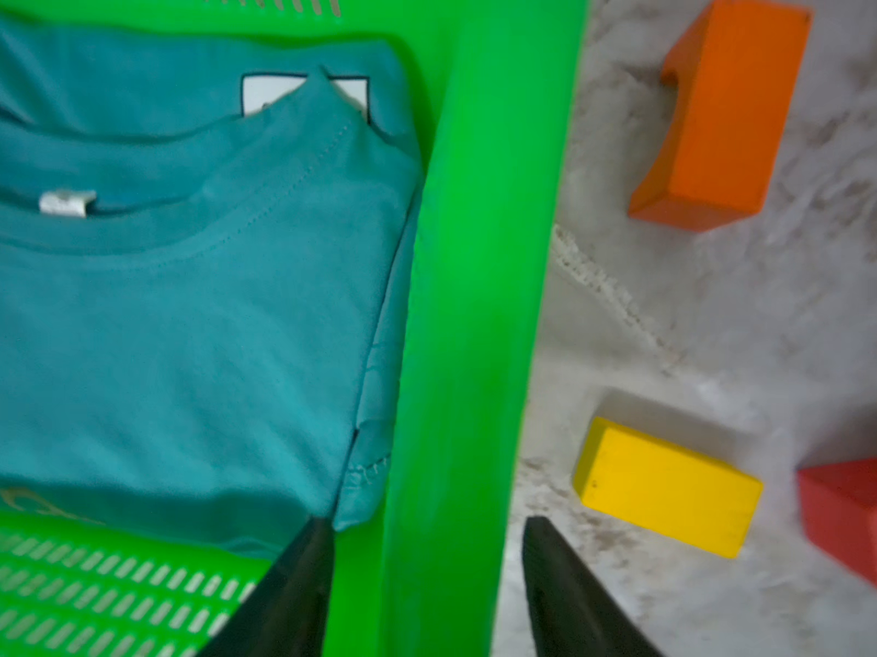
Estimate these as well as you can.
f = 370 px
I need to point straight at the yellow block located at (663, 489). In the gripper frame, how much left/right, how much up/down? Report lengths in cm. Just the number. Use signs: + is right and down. (8.5, 2.3)
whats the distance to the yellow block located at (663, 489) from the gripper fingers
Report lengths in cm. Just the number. 9.4
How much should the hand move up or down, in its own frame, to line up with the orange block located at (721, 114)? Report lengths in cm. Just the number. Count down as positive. -9.2
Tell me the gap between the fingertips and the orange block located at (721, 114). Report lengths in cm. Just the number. 14.5
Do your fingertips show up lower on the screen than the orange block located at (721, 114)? yes
